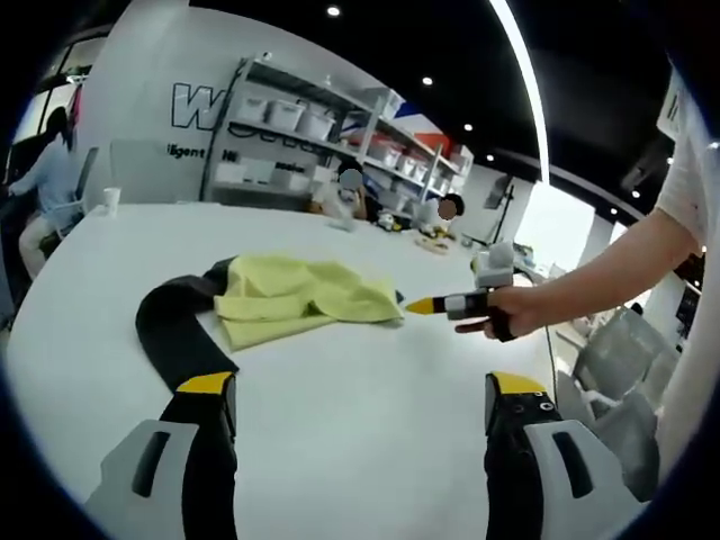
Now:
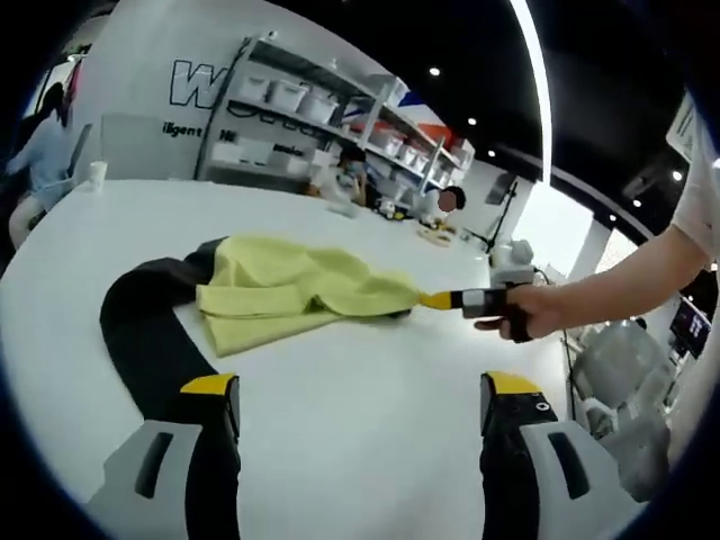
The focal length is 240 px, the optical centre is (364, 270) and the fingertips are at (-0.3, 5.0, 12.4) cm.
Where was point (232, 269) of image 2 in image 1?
[242, 283]
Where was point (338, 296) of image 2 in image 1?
[333, 302]
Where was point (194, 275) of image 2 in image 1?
[211, 288]
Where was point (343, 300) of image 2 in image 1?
[337, 307]
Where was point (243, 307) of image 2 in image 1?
[252, 313]
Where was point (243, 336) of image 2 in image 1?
[253, 336]
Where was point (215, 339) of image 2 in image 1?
[230, 338]
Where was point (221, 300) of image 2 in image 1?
[234, 308]
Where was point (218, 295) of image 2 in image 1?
[231, 304]
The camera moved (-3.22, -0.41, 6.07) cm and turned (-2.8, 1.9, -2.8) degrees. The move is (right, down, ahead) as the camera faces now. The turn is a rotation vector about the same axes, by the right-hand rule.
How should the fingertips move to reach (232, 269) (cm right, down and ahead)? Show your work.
Same point in image 1: (242, 283)
Lens distortion: too large to triangulate
Depth by eye ≈ 27.3 cm
Right of the camera ≈ -16.8 cm
Down from the camera ≈ -0.1 cm
From the fingertips = (right, down, depth) − fingertips = (-16.8, -0.1, 27.3) − (-0.3, 5.0, 12.4) = (-16.5, -5.1, 14.9) cm
Would closing now pinch that exact spot? no
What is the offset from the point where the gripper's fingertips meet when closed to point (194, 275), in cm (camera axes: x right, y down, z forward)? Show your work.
Same point in image 1: (211, 288)
Lens distortion: too large to triangulate
Depth by eye ≈ 23.2 cm
Right of the camera ≈ -20.2 cm
Down from the camera ≈ 0.6 cm
From the fingertips = (right, down, depth) − fingertips = (-20.2, 0.6, 23.2) − (-0.3, 5.0, 12.4) = (-19.9, -4.4, 10.8) cm
Would closing now pinch that exact spot? no
